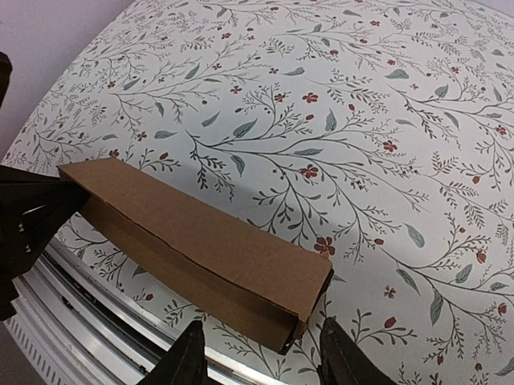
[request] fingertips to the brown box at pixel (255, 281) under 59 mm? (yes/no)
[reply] Yes
